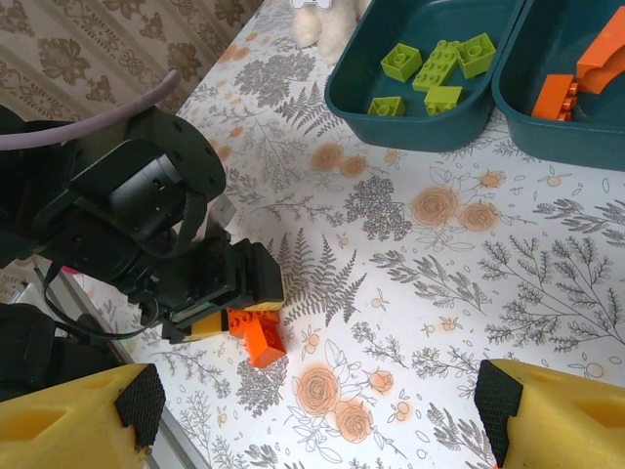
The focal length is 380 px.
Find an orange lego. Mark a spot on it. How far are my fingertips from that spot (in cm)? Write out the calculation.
Where the fingertips would meet: pixel (320, 379), depth ≈ 9.3 cm
Orange lego: pixel (557, 102), depth ≈ 30.4 cm
Forward = object depth - fingertip depth = 30.4 - 9.3 = 21.1 cm
Right of the fingertips ≈ 19.4 cm
Down from the fingertips ≈ -14.2 cm
Total distance = √(forward² + right² + down²) = √(21.1² + 19.4² + (-14.2)²) = 32.0 cm
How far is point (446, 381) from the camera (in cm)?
28.3
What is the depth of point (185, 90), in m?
0.73
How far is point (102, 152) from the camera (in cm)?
19.5
